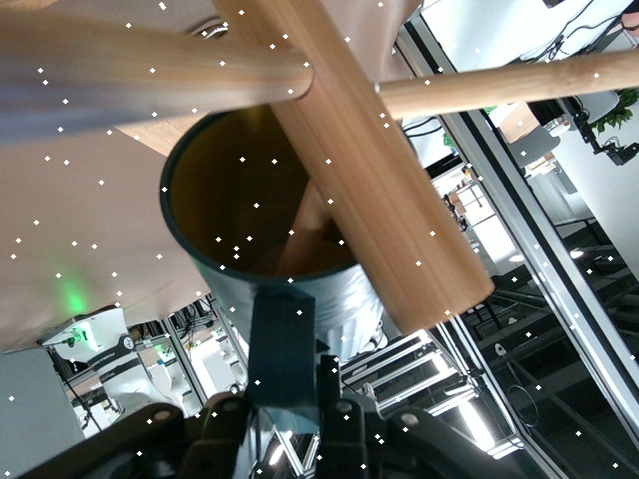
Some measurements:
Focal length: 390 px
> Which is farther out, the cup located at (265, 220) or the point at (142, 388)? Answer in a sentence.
As for the cup located at (265, 220) and the point at (142, 388), the farther away is the point at (142, 388).
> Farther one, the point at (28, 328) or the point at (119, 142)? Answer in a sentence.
Checking the point at (28, 328) against the point at (119, 142), the farther from the camera turns out to be the point at (28, 328).
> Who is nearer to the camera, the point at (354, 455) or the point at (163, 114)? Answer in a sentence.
The point at (354, 455) and the point at (163, 114) differ in depth, and the closer of them is the point at (163, 114).
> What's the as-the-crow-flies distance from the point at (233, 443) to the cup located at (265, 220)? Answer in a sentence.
A string stretched from the point at (233, 443) to the cup located at (265, 220) would measure 10.1 cm.
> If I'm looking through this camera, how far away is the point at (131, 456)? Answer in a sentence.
Relative to the camera, the point at (131, 456) sits at a depth of 9.6 cm.
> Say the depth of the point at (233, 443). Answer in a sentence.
Along the camera's viewing axis, the point at (233, 443) is 9.2 cm out.
